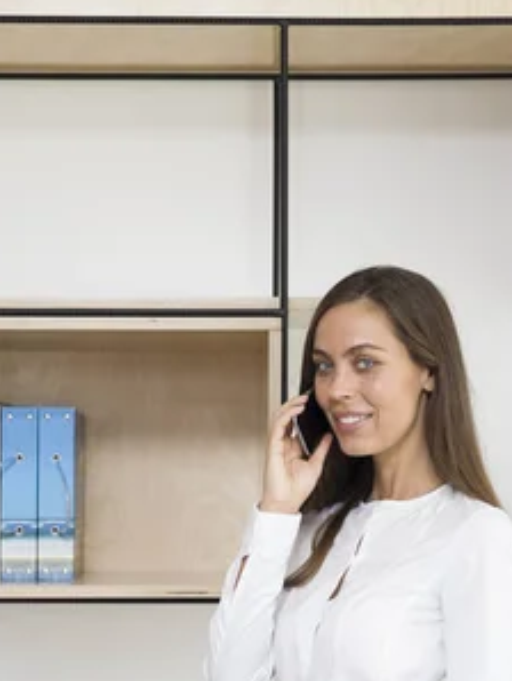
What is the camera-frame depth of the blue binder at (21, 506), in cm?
217.0
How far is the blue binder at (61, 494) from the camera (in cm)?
218.2
